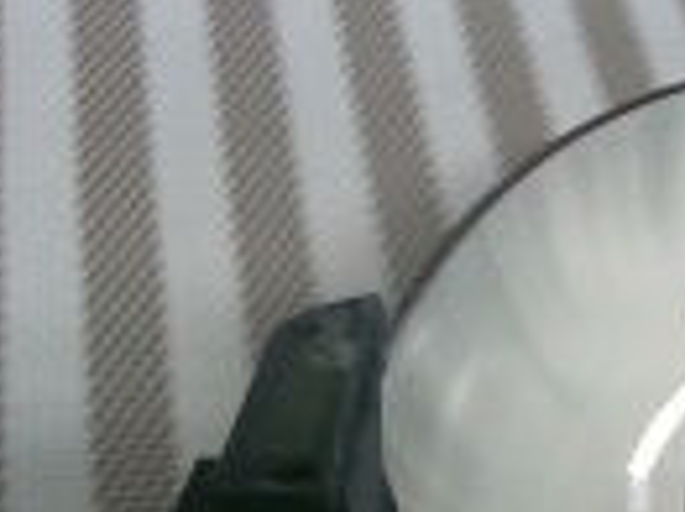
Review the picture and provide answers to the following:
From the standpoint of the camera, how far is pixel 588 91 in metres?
0.205

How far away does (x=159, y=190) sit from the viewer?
182 millimetres

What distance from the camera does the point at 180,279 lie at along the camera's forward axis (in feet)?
0.569

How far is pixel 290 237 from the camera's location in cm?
18.0

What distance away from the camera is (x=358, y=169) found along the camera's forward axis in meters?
0.189

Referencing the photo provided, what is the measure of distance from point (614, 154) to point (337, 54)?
0.203ft

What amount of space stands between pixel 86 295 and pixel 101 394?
0.017 metres

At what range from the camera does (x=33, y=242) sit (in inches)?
6.88

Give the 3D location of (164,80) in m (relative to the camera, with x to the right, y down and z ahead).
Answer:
(-0.029, -0.029, 0.196)

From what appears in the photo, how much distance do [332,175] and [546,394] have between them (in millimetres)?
55

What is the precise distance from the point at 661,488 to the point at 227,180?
8.3cm

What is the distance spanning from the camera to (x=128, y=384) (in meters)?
0.163

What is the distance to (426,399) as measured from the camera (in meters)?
0.138

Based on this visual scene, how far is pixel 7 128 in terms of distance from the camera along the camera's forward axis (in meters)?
0.187

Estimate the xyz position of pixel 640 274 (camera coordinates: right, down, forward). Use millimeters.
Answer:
(44, 3, 164)

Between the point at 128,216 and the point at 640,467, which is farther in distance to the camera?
the point at 128,216

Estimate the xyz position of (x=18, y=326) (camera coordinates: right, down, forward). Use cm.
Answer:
(-4.6, 1.0, 16.6)
